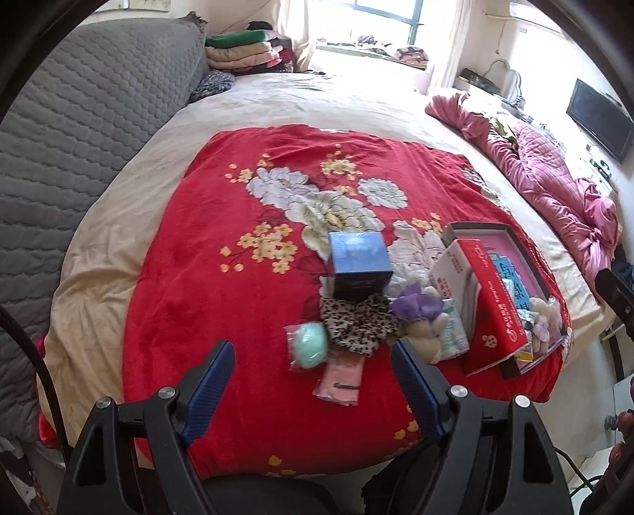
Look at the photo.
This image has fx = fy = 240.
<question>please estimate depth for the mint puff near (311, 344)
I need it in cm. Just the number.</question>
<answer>25.3</answer>
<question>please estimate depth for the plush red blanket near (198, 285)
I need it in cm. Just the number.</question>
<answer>30.6</answer>
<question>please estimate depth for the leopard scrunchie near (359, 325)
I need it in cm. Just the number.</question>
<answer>29.1</answer>
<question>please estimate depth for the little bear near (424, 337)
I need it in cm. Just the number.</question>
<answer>26.9</answer>
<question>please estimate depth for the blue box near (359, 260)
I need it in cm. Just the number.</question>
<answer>29.7</answer>
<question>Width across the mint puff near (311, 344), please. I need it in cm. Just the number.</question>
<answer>3.9</answer>
